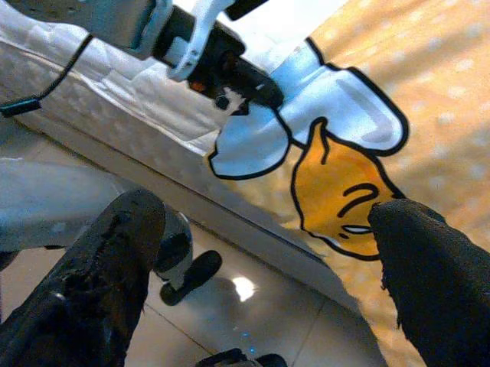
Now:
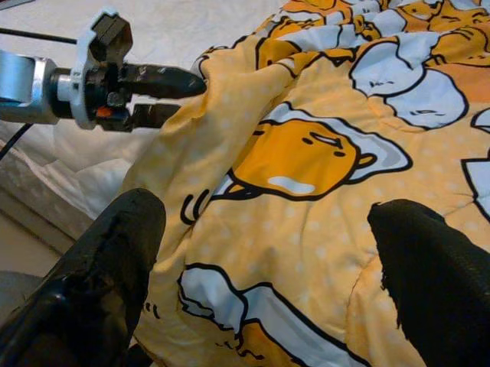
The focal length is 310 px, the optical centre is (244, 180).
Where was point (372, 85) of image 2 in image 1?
out of view
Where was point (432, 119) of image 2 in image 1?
out of view
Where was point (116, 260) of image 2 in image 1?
on the gripper
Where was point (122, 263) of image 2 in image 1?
on the gripper
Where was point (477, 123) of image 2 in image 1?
out of view
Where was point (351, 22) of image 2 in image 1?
out of view
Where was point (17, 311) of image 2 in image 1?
on the gripper
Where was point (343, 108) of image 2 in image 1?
out of view
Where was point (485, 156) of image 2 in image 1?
out of view
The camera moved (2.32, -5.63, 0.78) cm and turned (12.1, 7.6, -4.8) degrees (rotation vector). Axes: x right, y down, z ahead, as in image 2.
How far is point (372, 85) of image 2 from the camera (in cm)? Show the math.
Match in image 1: out of view, so can't triangulate
Depth by eye: about 44.1 cm
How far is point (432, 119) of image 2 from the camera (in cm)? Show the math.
Match in image 1: out of view, so can't triangulate
Depth by eye: about 39.2 cm
